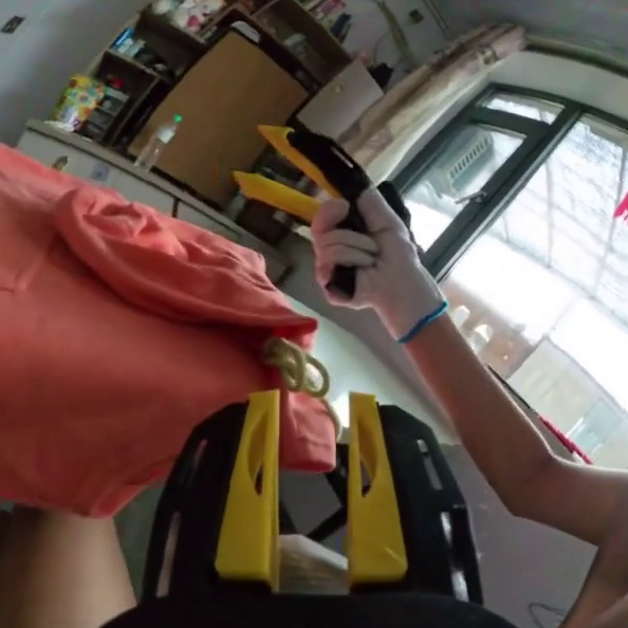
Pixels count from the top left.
Give me the range from the camera to the surface at (454,281). -> 1.33 m
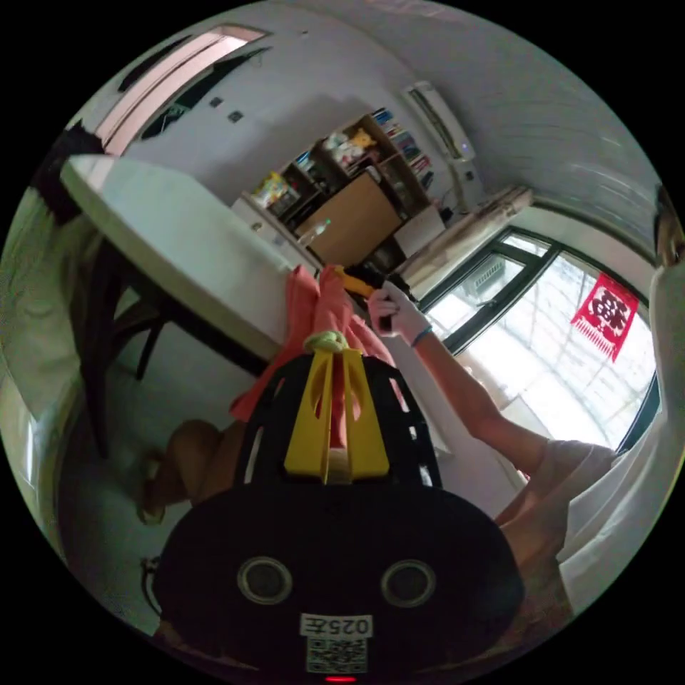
Give me the range from the camera to the surface at (429,259). -> 1.32 m
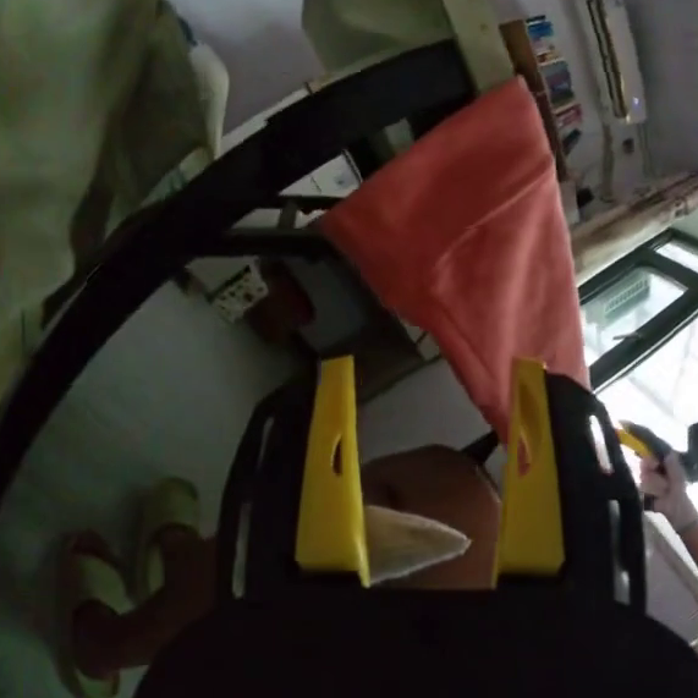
Give me the range from the camera to the surface at (598,171). -> 1.65 m
